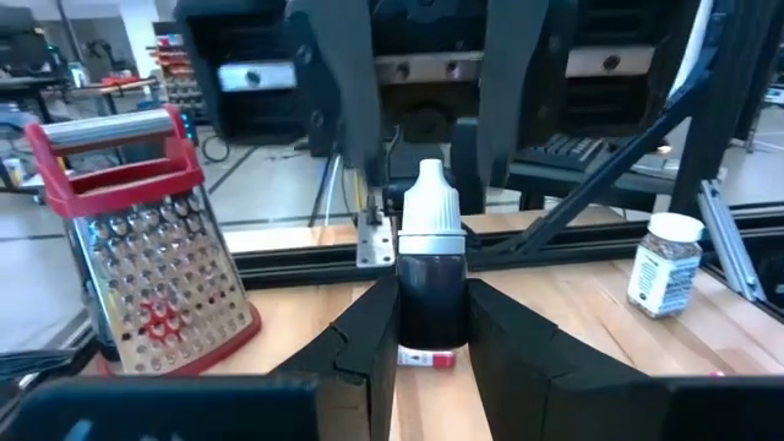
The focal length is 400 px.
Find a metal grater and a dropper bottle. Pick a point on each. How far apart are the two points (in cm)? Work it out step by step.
Metal grater: at (178, 312), depth ~ 37.0 cm
Dropper bottle: at (431, 237), depth ~ 9.8 cm
Gap across the image ~ 22.7 cm
Depth gap = 37.0 - 9.8 = 27.2 cm
Distance = sqrt(gap across the image**2 + depth gap**2) = sqrt(22.7**2 + 27.2**2) = 35.4 cm
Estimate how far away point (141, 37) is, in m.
4.252
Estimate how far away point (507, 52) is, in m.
0.120
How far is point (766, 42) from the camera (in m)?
0.428
